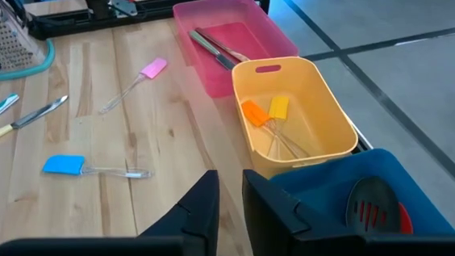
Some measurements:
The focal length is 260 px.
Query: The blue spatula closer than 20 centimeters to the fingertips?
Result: no
